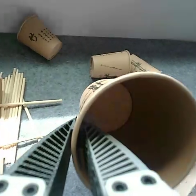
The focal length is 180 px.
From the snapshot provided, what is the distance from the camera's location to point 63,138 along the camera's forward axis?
113 millimetres

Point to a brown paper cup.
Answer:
[150,122]

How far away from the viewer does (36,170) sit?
0.09m

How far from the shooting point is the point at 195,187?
0.33 metres

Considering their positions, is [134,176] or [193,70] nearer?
[134,176]

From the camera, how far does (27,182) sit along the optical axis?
0.07 m

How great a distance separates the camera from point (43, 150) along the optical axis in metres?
0.10

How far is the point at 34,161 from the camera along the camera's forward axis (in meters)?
0.09

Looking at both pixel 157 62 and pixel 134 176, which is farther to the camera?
pixel 157 62

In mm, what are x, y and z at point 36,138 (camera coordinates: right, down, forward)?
(-120, 79, 352)

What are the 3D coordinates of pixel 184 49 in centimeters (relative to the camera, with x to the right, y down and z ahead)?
(25.5, -14.3, 56.1)

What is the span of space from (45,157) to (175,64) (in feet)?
1.68

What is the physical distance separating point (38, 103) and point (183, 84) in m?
0.36

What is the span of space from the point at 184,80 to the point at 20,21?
44.3 cm

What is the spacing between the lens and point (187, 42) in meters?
0.58

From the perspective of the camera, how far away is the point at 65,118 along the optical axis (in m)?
0.39

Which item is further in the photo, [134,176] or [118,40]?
[118,40]
